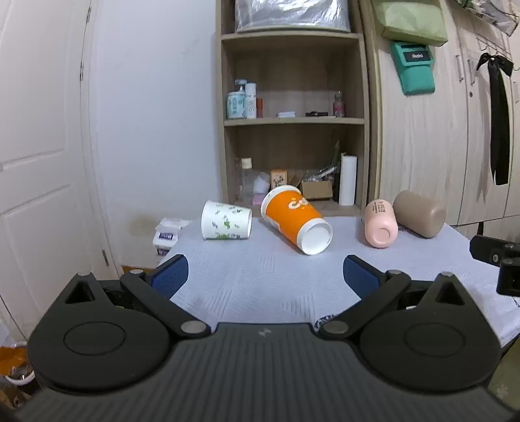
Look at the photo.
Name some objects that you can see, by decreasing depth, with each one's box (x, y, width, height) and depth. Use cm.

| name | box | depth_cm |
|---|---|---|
| white tissue pack | [152, 218, 38, 38] | 97.7 |
| clear plastic bottle | [239, 157, 18, 44] | 97.2 |
| clear plastic bottle | [333, 91, 12, 26] | 95.8 |
| cardboard box | [301, 180, 32, 20] | 92.6 |
| white paper roll | [339, 154, 18, 52] | 83.9 |
| teal pouch | [391, 42, 44, 53] | 55.3 |
| orange paper cup | [261, 185, 71, 70] | 42.8 |
| white paper cup | [201, 201, 51, 39] | 42.2 |
| beige cup | [393, 191, 54, 47] | 39.4 |
| pink bottle | [364, 199, 34, 49] | 37.4 |

